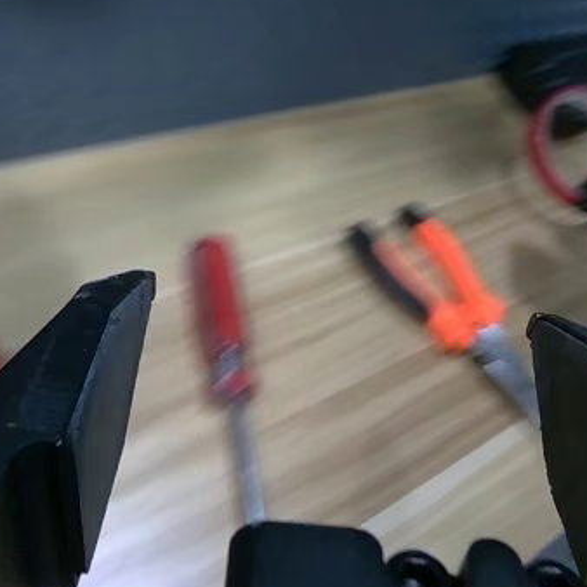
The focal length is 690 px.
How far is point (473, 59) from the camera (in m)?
0.521
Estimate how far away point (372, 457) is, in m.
0.304
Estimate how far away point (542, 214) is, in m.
0.428
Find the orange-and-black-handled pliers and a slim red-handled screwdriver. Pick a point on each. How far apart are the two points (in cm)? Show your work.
Orange-and-black-handled pliers: pixel (462, 318), depth: about 35.8 cm
Slim red-handled screwdriver: pixel (214, 287), depth: about 32.1 cm
Gap in the image plane: about 12.5 cm
Depth gap = 35.8 - 32.1 = 3.7 cm
Distance = sqrt(gap in the image plane^2 + depth gap^2) = sqrt(12.5^2 + 3.7^2) = 13.0 cm
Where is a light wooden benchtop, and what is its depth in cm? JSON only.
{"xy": [388, 436], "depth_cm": 31.2}
